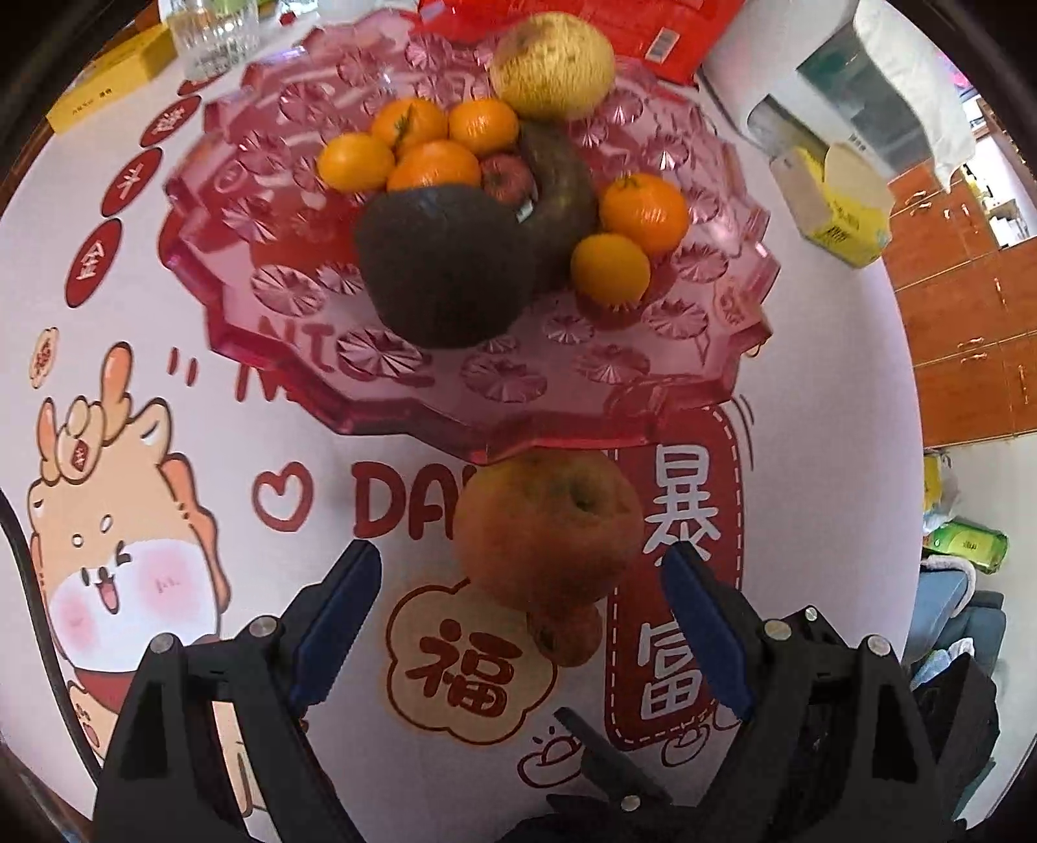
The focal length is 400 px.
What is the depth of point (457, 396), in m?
0.113
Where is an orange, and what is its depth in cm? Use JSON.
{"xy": [639, 206], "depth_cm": 15.2}
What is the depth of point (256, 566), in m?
0.141
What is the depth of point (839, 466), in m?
0.250
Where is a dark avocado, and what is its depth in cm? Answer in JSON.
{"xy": [444, 259], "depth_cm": 10.2}
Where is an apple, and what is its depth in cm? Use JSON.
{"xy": [549, 528], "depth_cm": 12.1}
